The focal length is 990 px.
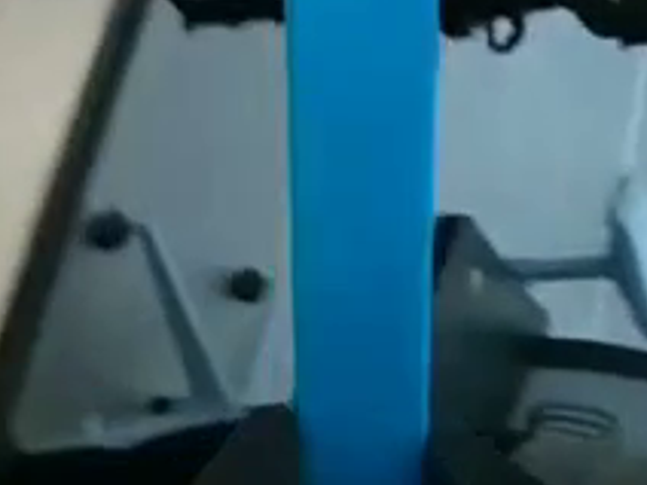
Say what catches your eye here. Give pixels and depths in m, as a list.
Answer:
- blue handle (352, 187): 0.104 m

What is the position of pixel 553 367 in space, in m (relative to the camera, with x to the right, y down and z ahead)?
(0.336, 0.184, 1.455)

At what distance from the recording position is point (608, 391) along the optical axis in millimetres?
1399

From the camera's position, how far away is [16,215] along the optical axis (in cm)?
38.3

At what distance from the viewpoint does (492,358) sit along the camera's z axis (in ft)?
4.35

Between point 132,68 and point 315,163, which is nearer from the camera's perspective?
point 315,163

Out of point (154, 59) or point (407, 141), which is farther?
point (154, 59)

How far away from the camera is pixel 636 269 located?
4.178ft

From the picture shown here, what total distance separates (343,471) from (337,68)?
4.2 centimetres

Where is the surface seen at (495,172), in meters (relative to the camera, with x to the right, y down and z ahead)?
(0.446, -0.181, 2.609)

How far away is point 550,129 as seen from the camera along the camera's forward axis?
9.664 ft

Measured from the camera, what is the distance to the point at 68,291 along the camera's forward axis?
0.41m

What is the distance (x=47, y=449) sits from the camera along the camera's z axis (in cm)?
39.8

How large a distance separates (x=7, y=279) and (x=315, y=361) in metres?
0.30

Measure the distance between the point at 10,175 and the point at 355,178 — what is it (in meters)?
0.30

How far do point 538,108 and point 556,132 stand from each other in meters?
0.17

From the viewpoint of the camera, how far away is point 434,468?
92 millimetres
